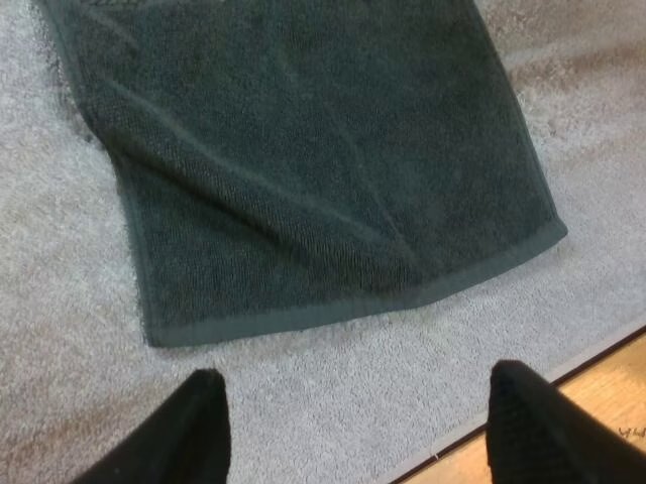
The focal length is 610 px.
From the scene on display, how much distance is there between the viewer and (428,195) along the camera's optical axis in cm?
39.2

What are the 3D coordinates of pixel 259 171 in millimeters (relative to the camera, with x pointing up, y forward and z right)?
(46, 350, -43)

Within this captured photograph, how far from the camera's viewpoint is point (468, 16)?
0.428 meters

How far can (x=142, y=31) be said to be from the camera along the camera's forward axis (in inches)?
13.47

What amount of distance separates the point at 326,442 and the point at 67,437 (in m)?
0.132

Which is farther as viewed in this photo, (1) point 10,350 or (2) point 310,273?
(2) point 310,273

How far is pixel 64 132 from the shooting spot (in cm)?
31.7

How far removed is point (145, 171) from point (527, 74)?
277mm

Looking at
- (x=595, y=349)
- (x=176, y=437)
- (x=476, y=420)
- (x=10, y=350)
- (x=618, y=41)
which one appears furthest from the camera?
(x=618, y=41)

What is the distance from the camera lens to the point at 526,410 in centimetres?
9.1

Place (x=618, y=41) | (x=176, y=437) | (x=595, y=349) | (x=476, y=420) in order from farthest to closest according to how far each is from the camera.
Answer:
(x=618, y=41), (x=595, y=349), (x=476, y=420), (x=176, y=437)

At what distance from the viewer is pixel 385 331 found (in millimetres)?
366

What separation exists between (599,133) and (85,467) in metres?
0.402

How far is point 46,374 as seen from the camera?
0.967 ft

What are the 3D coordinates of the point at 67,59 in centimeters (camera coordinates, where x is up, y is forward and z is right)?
(10.1, 32.4, -14.1)

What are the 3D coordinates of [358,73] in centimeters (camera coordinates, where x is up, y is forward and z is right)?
(11.3, 38.6, 1.4)

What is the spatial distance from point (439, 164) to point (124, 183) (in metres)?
0.194

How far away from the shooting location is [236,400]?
326mm

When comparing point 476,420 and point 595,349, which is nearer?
point 476,420

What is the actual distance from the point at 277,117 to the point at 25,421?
0.677 feet

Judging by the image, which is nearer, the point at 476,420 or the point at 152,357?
the point at 152,357

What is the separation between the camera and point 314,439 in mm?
338

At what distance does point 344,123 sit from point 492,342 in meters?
0.167
